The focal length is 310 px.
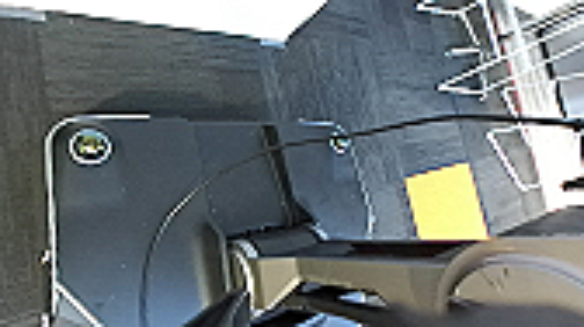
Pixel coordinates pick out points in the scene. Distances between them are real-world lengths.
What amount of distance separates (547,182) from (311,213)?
2.586 meters

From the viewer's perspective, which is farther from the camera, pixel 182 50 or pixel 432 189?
pixel 432 189

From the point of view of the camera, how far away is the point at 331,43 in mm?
1310

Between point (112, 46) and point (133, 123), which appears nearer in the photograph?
point (133, 123)

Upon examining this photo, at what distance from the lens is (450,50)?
1.906m

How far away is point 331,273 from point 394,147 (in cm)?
116.8

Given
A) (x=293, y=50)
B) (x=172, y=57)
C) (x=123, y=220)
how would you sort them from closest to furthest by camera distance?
(x=123, y=220) → (x=172, y=57) → (x=293, y=50)

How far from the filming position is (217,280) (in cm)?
53.9

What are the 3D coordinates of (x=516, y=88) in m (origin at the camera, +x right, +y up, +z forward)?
(1.775, 0.649, 2.406)

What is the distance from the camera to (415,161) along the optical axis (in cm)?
149.2

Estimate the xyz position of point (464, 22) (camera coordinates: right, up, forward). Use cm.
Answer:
(121.0, 102.7, 212.6)

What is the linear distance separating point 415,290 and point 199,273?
0.391 metres

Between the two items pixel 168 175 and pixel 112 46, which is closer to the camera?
pixel 168 175

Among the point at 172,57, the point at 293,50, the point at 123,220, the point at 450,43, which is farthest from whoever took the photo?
the point at 450,43

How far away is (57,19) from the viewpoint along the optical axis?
755mm

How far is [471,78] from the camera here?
1.985 meters

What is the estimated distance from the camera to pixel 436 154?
5.254 ft

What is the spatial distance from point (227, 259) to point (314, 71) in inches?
35.78

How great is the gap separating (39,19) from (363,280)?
2.999ft

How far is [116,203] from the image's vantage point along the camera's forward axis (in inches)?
20.11

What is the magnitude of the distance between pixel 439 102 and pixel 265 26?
1121 millimetres

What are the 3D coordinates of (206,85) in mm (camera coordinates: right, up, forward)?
(-249, 267, 958)

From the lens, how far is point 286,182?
0.733 metres
